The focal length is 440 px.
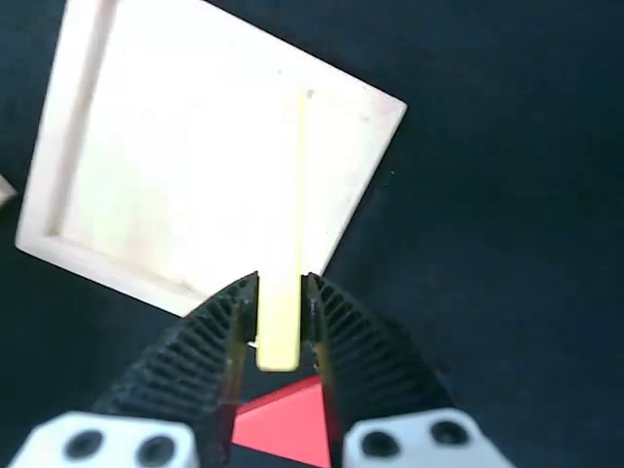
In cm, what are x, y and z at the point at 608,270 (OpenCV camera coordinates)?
(13.0, 1.9, 19.0)

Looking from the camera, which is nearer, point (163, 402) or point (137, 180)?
point (163, 402)

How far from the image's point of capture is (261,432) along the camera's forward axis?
8.70 inches

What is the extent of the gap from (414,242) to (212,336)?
0.365 feet

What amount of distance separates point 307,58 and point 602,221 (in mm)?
137

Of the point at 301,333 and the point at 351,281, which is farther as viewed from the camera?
the point at 351,281

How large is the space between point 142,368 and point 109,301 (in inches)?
4.80

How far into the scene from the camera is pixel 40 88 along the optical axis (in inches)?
6.70

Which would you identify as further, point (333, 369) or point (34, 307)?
point (34, 307)

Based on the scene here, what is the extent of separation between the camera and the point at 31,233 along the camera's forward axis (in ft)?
0.605

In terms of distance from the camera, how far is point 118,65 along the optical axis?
0.165 m

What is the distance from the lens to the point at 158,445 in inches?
2.90

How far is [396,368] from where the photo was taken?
0.093m

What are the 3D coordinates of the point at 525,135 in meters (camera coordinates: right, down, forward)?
(0.084, -0.036, 0.172)

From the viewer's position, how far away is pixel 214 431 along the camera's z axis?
0.080 m

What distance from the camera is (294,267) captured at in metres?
0.122

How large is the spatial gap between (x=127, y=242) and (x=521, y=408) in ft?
0.651

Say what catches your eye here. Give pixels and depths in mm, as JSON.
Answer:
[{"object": "tray", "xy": [59, 145], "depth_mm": 173}, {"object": "red triangle", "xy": [287, 423], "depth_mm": 218}]
